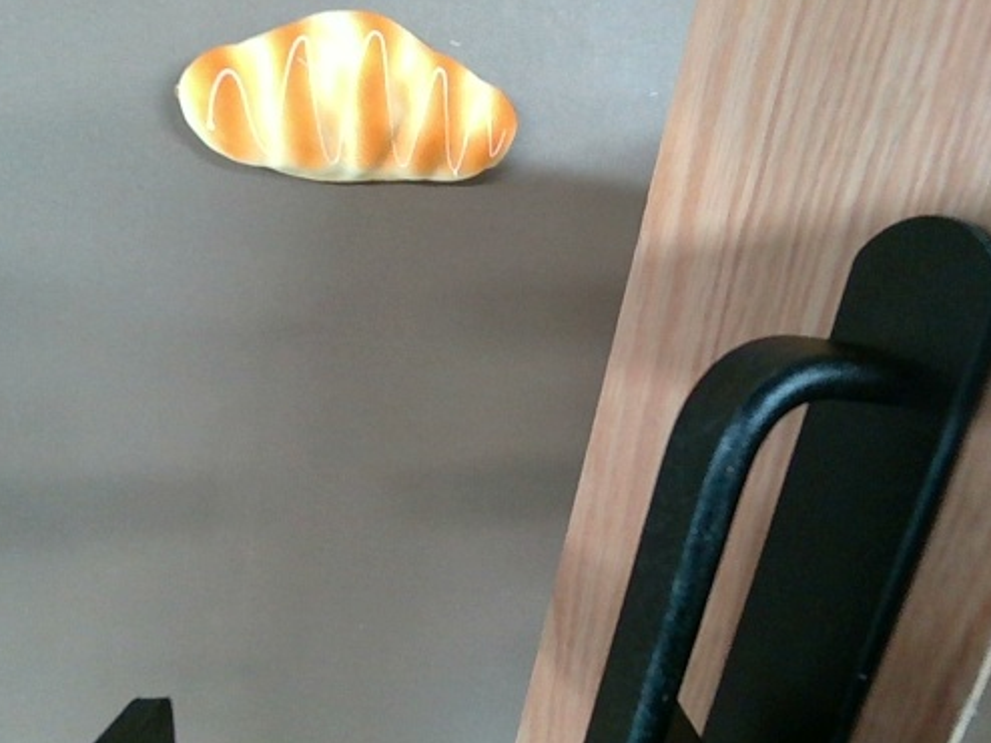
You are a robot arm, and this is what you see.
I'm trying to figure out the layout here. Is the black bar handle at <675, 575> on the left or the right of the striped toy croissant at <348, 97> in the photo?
right
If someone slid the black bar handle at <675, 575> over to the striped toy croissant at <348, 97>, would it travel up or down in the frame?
up
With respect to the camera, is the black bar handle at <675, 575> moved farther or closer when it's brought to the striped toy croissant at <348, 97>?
farther
